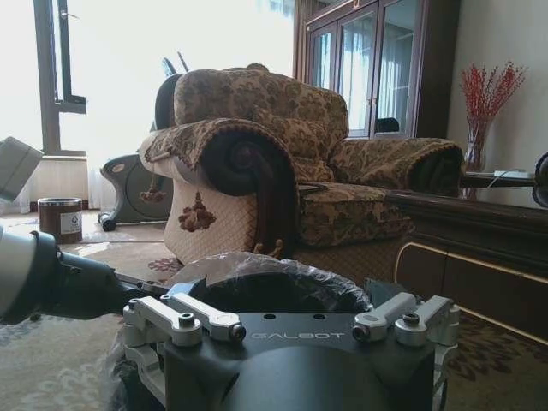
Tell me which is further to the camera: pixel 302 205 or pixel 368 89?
pixel 368 89

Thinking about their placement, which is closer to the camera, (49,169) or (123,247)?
(123,247)

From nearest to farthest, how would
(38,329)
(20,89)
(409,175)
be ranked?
(38,329), (409,175), (20,89)

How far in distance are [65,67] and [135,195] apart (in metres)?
1.360

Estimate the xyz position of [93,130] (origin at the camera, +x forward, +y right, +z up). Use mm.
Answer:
(2885, -1529, 669)

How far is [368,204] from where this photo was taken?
1134mm

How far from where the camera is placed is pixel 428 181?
4.458 feet

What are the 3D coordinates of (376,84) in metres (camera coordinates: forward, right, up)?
(2.848, 0.909, 1.055)

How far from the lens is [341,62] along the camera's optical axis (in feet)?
10.705

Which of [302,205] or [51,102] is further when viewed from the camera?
[51,102]

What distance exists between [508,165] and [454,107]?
647 mm

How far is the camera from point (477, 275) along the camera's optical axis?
21.99 inches

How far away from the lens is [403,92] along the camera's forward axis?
268.7 cm

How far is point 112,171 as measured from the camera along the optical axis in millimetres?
2319

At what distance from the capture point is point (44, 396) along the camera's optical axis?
2.504 feet

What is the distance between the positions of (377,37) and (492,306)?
2.826m

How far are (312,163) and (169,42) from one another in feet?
7.654

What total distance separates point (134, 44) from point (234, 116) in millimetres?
2080

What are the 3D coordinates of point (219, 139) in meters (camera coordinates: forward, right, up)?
(0.885, -0.133, 0.181)

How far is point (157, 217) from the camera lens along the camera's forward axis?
8.231 ft

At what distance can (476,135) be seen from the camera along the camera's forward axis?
7.745 feet

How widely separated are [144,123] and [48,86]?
31.12 inches

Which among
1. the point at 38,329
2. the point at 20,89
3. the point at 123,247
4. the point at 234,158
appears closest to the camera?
the point at 234,158
